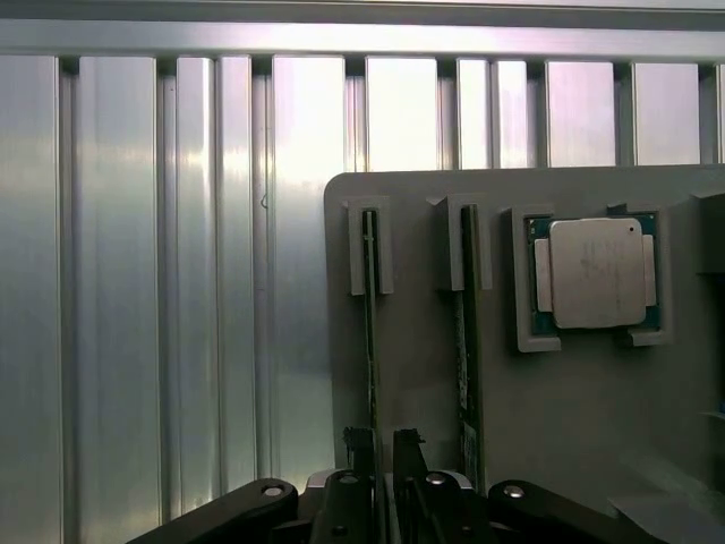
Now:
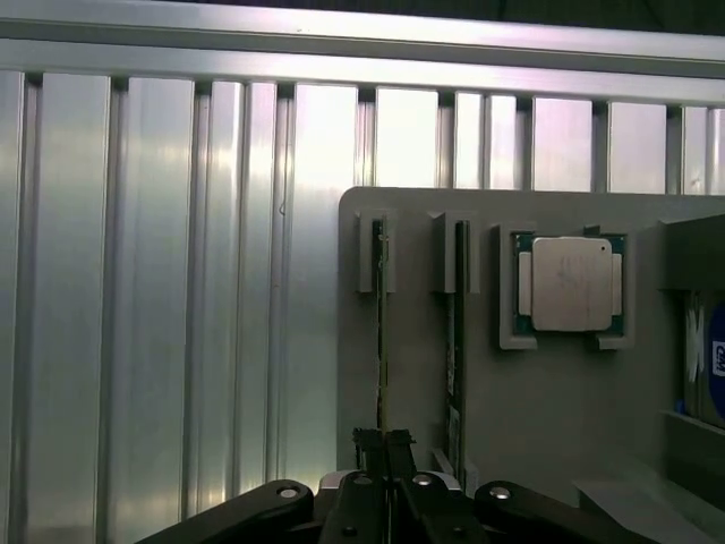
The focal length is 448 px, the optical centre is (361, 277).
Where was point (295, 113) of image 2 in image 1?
[273, 92]
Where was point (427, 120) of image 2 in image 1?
[426, 93]
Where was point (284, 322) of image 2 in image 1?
[271, 330]
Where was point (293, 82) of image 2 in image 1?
[270, 54]
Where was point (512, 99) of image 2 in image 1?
[522, 64]
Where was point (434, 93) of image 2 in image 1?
[432, 61]
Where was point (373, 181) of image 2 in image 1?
[366, 167]
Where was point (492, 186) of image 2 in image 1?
[502, 165]
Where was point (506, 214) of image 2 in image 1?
[519, 196]
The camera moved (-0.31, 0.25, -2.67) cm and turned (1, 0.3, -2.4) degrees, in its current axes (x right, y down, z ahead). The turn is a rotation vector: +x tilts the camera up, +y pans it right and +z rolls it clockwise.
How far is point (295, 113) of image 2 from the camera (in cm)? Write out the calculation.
Match in image 1: (273, 92)
Lens distortion: small
Corrected for the turn = (273, 92) rotated by (-1, -0.3, 2.4) degrees = (279, 97)
Disparity in x = 279 - 295 = -16 px
Pixels from centre = 279 - 361 = -82 px
Depth = (focal length × move right - pixels from centre × move ahead) / disparity = (448 × (-0.31) - (-82) × (-2.67)) / (-16) = (-138.88 - 218.94) / (-16) = -357.82 / (-16) = 22.4 cm
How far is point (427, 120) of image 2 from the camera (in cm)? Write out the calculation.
Match in image 1: (426, 93)
Lens distortion: small
Corrected for the turn = (426, 93) rotated by (-1, -0.3, 2.4) degrees = (431, 105)
Disparity in y = 105 - 120 = -15 px
Pixels from centre = 105 - 277 = -172 px
Depth = (focal length × move down - pixels from centre × move ahead) / disparity = (448 × 0.25 - (-172) × (-2.67)) / (-15) = (112 - 459.24) / (-15) = -347.24 / (-15) = 23.1 cm
